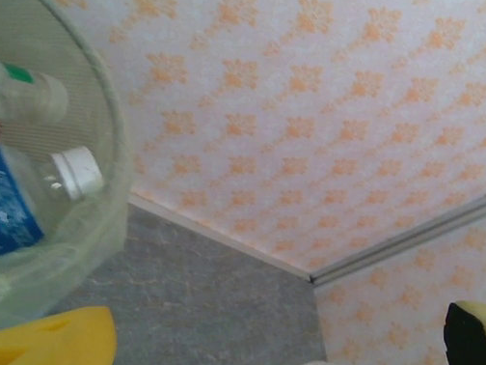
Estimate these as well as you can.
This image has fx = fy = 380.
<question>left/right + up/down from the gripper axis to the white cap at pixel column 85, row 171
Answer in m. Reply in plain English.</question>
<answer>The gripper should go 0.119 m to the left and 0.023 m down.</answer>
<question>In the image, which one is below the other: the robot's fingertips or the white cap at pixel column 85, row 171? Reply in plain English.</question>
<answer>The robot's fingertips appear below the white cap at pixel column 85, row 171 in the image.</answer>
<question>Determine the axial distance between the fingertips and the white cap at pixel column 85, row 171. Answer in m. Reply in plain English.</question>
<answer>0.139 m or so.</answer>
